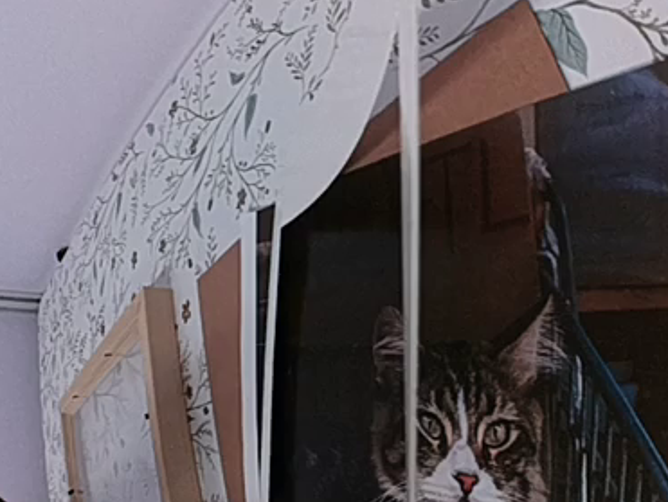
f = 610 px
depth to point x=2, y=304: 97.4 cm
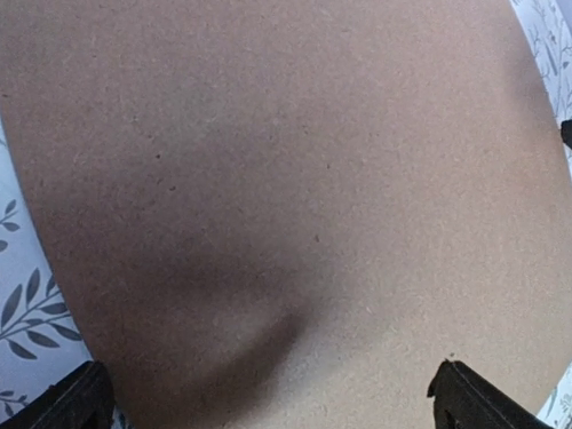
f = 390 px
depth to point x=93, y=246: 9.8 cm
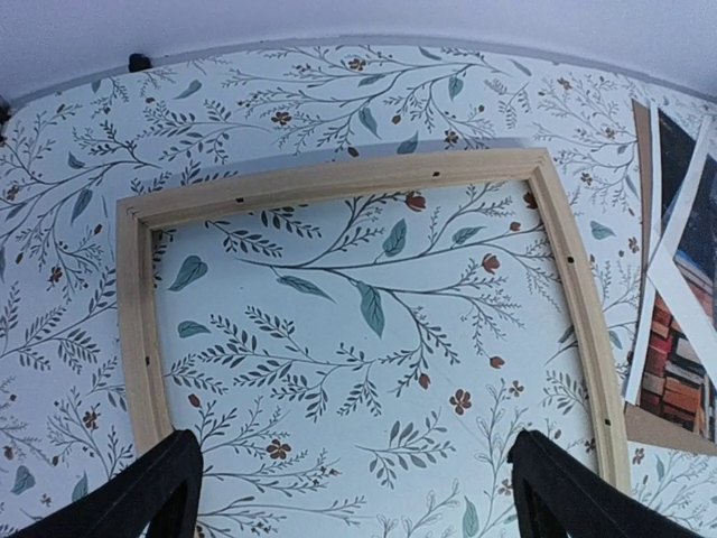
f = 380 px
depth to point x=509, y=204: 29.6 cm
